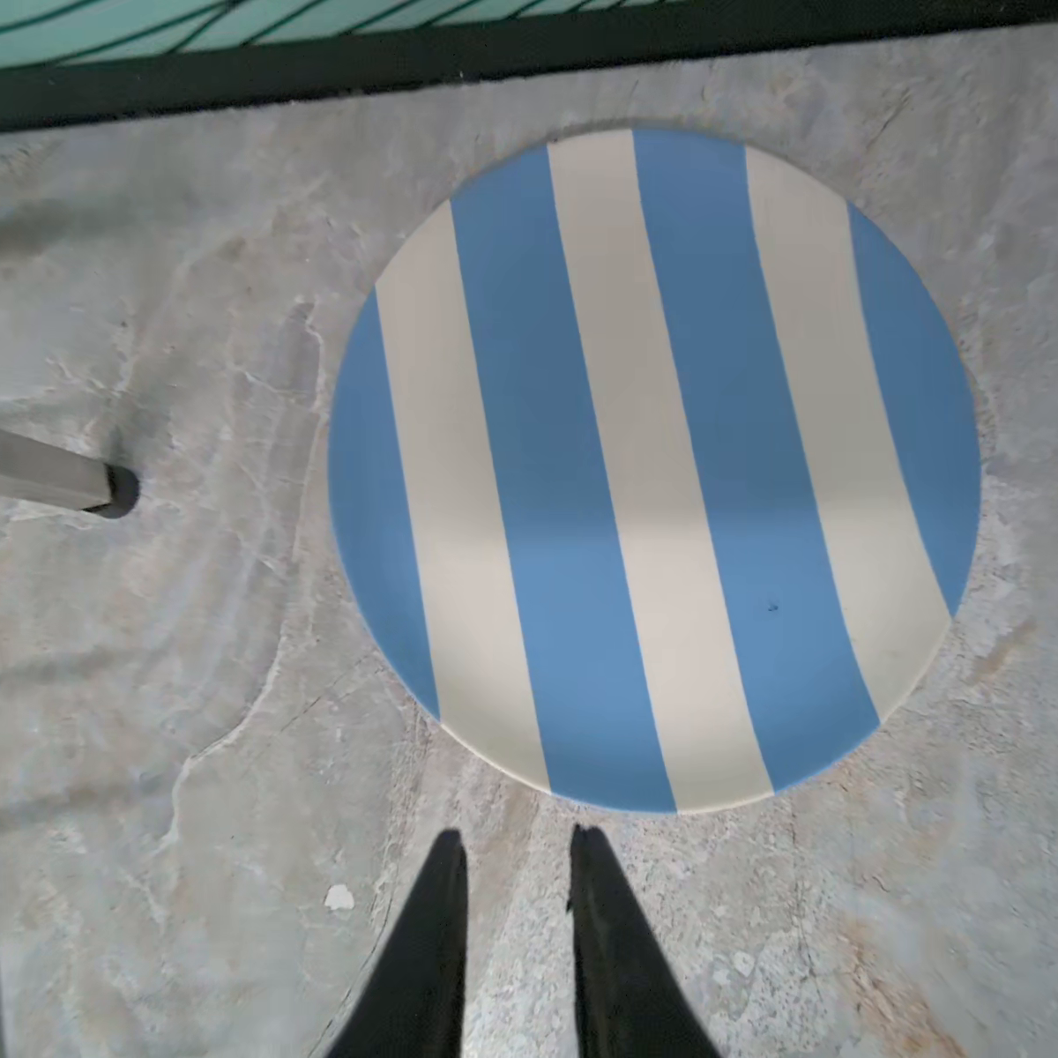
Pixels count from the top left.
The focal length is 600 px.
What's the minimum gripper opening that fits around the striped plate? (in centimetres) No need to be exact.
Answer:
20 cm or so.
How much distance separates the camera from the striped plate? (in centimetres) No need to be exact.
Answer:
Depth: 20 cm.
